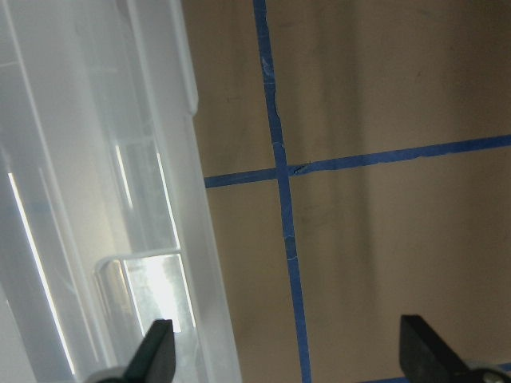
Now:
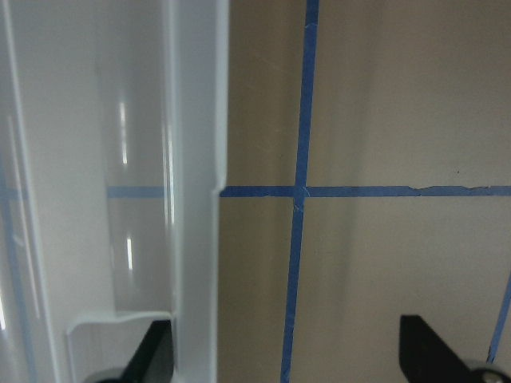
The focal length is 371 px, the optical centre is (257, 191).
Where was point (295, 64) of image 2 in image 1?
out of view
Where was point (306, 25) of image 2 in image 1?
out of view
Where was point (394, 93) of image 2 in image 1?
out of view
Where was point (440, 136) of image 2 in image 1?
out of view
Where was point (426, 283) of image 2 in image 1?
out of view
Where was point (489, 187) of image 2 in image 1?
out of view
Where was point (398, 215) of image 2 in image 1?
out of view
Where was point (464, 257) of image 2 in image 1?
out of view
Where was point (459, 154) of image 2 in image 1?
out of view
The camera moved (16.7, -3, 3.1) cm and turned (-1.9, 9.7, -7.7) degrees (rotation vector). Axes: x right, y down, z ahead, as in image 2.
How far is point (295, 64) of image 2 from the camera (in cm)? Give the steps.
Match in image 1: out of view, so can't triangulate
Depth by eye ~ 29.5 cm
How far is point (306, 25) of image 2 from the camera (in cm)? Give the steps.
Match in image 1: out of view, so can't triangulate
Depth by eye ~ 28.8 cm
